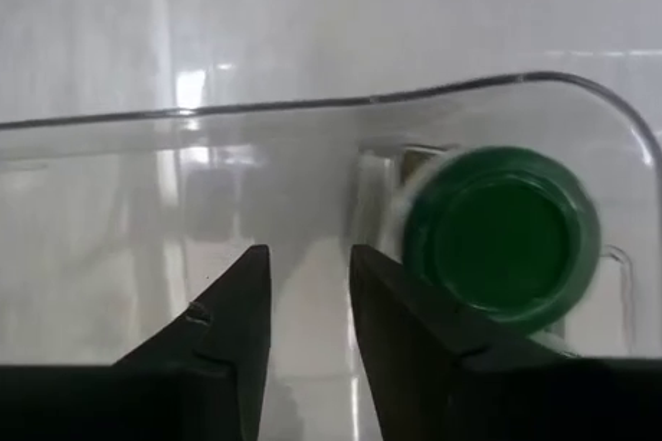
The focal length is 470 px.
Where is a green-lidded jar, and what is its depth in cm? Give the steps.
Location: (501, 236)
Edges: (421, 185), (593, 276)
Apparent size = √((593 - 421)² + (276 - 185)²) = 195 px
Real size ≈ 4.4 cm
Depth = focal length · real size / apparent size = 470 · 4.4 / 195 = 10.6 cm
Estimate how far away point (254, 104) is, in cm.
21.4
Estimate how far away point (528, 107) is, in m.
0.21
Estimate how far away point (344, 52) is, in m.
0.21
